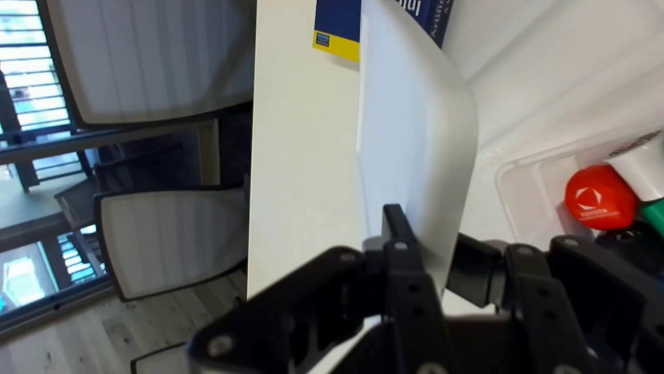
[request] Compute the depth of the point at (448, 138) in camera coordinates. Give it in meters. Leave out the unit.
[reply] 0.121
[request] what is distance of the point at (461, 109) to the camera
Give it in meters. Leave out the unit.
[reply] 0.121
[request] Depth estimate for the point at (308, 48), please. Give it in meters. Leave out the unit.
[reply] 0.616
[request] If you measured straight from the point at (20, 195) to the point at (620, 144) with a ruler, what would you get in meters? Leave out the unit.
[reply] 3.569
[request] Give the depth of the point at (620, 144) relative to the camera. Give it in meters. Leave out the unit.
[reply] 0.350
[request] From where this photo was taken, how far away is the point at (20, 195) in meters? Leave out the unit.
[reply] 2.812
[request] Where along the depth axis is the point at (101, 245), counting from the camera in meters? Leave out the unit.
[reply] 1.065
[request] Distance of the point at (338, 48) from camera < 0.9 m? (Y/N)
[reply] Y.
